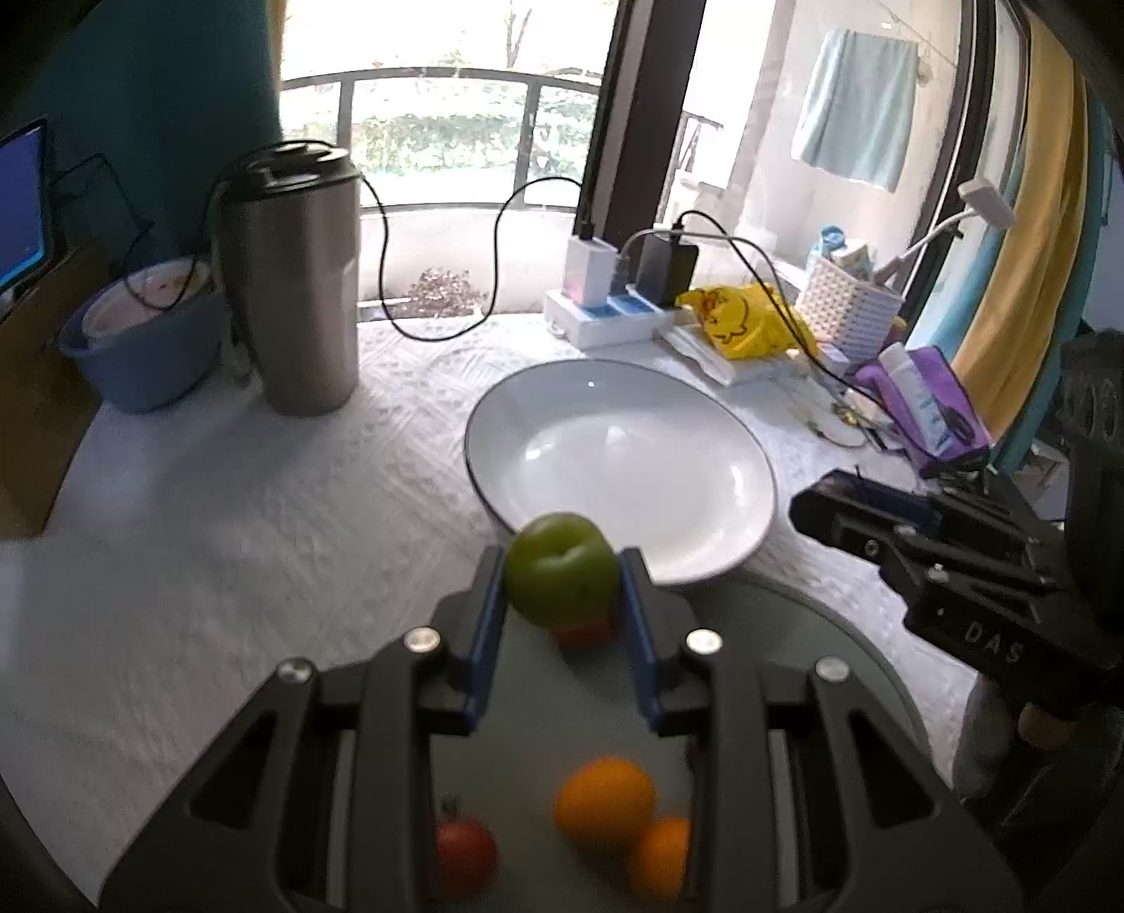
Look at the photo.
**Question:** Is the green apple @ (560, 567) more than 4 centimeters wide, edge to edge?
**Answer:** Nope

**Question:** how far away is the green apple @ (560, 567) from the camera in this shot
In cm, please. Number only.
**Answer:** 10

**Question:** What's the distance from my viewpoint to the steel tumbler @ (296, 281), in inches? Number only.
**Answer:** 7

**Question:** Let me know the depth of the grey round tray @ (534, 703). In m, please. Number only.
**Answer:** 0.15

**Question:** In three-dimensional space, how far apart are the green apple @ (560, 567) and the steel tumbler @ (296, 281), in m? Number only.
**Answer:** 0.21

